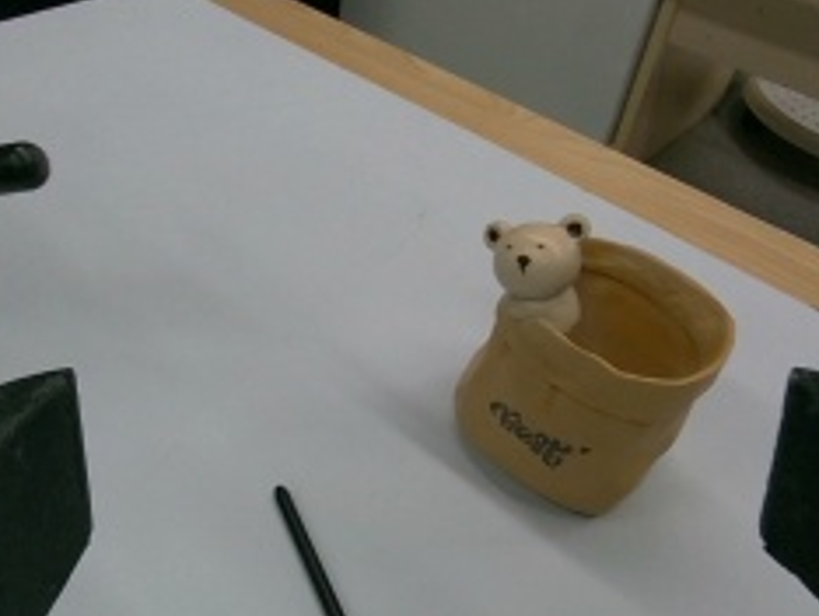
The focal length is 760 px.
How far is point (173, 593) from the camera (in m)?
0.253
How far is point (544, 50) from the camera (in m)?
1.497
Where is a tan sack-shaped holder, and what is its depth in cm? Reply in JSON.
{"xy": [575, 400], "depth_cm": 25.2}
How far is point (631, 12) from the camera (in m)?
1.375
